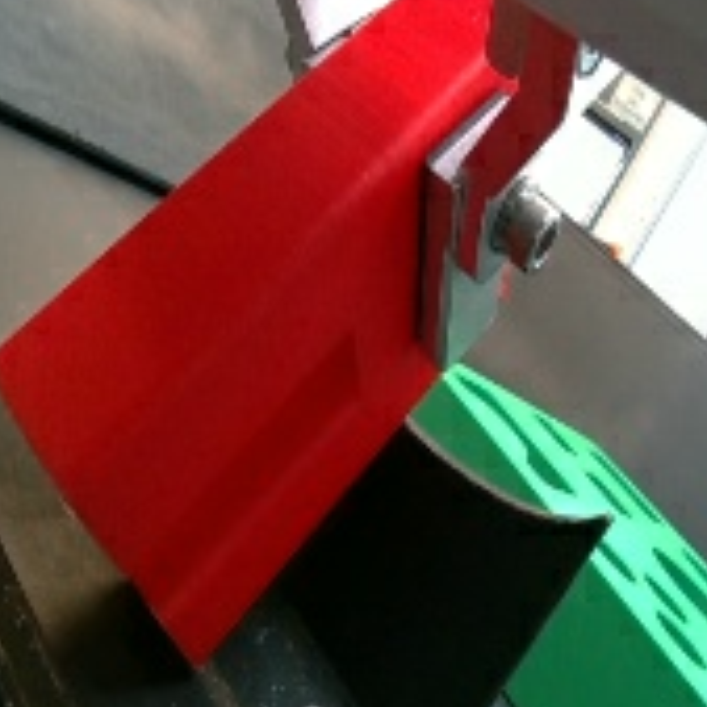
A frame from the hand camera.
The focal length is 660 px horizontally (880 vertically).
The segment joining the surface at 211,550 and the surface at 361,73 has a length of 7.0 cm.
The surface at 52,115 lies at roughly 32.3 cm from the camera.
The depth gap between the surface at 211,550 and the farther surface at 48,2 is 21.3 cm.
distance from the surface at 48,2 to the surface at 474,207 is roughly 29.6 cm
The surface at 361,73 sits 11.8 cm from the camera.
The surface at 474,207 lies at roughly 11.5 cm from the camera.
